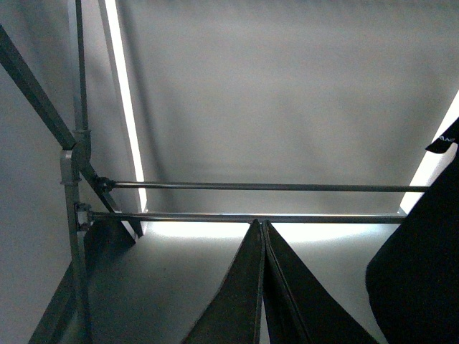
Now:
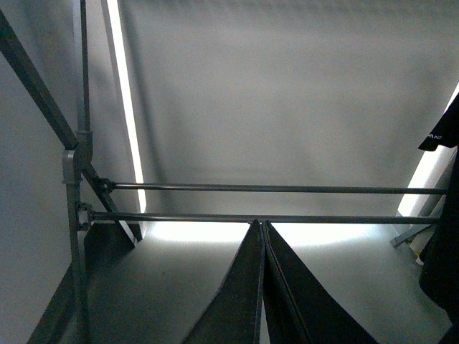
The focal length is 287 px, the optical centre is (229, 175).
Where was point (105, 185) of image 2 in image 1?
[105, 184]
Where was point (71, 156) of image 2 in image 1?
[69, 156]
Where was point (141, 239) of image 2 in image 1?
[142, 235]
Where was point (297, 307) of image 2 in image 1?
on the gripper
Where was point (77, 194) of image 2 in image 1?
[76, 194]
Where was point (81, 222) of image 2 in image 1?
[80, 222]
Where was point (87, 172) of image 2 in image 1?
[86, 171]
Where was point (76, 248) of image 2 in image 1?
[75, 248]
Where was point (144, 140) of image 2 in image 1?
[144, 137]
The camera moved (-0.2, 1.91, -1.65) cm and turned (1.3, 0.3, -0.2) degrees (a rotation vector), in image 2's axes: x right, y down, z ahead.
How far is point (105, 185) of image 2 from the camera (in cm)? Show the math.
In image 1: (105, 184)
Lens distortion: small
Without the rotation = (105, 184) rotated by (-1.3, -0.3, 0.2) degrees = (103, 190)
Parallax in y = 190 - 185 = 5 px, too small to triangulate
Depth by eye ≈ 101.4 cm
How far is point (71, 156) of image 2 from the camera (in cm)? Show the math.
In image 1: (69, 156)
Lens distortion: small
Without the rotation = (69, 156) rotated by (-1.3, -0.3, 0.2) degrees = (67, 162)
Parallax in y = 162 - 156 = 6 px, too small to triangulate
Depth by eye ≈ 81.0 cm
